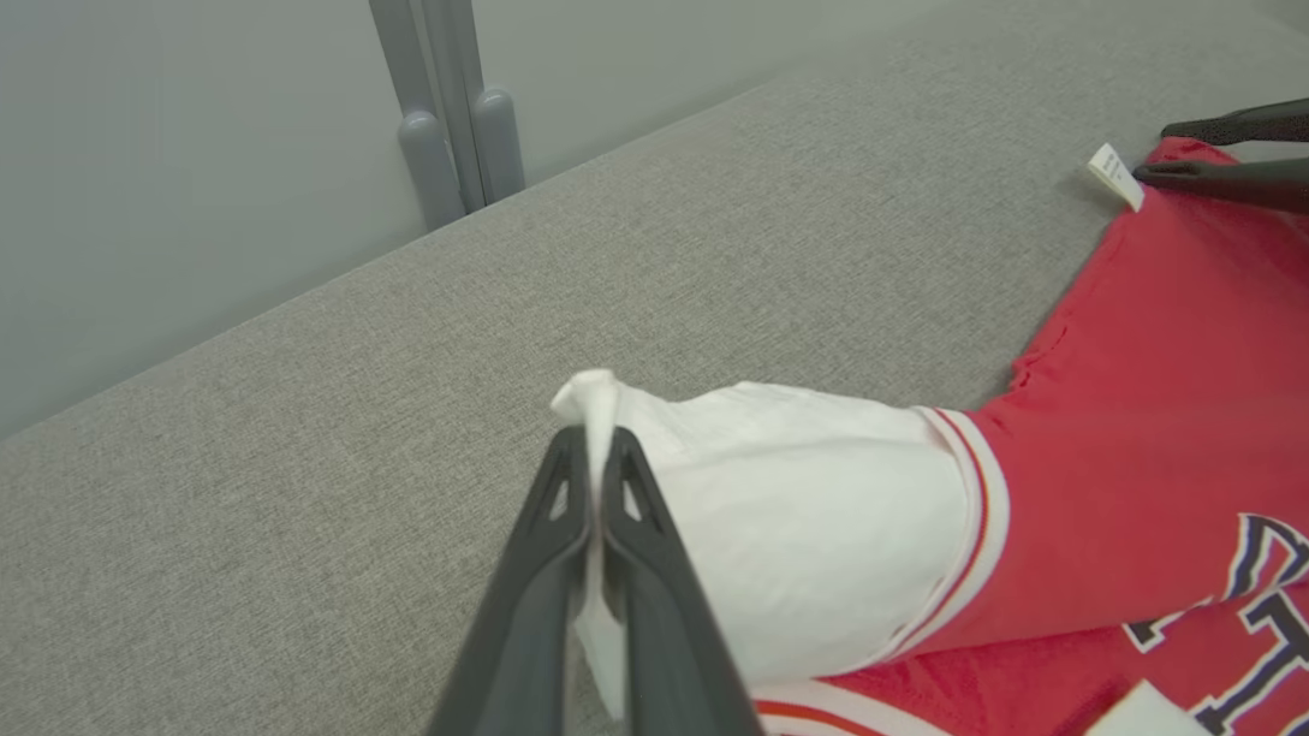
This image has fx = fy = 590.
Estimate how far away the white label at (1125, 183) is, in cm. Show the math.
Physical size ≈ 3.1 cm
Opposite edges: (1096, 154), (1142, 200)
Size in the image = √((1142 − 1096)² + (200 − 154)²) = 65 px
Distance from the camera = focal length × physical size ÷ size in the image = 590 × 3.1 ÷ 65 = 28.1 cm
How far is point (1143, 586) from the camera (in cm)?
16.9
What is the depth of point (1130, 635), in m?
0.178
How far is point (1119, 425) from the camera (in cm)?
19.7
